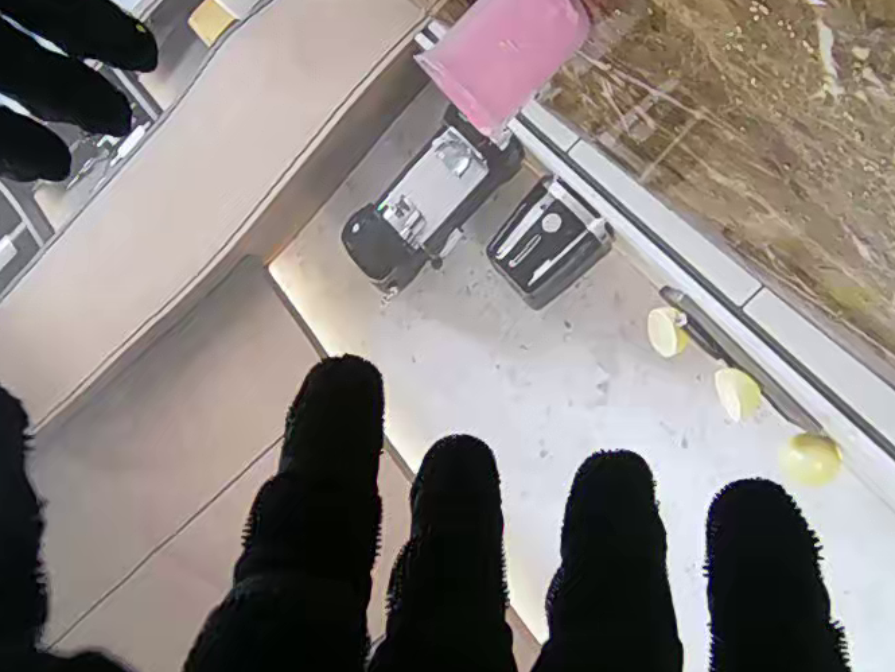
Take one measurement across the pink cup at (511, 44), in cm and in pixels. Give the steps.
Actual size ≈ 5.6 cm
Opposite edges: (473, 6), (546, 79)
Size in pixels = √((546 − 473)² + (79 − 6)²) = 103 px
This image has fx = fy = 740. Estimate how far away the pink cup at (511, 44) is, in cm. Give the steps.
Distance from the camera = focal length × actual size / size in pixels = 740 × 5.6 / 103 = 40.2 cm
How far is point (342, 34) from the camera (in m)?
0.891
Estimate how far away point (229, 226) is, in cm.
90.7
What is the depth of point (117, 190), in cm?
99.8
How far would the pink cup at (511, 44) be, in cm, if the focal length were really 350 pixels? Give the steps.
Distance from the camera = focal length × actual size / size in pixels = 350 × 5.6 / 103 = 19.0 cm
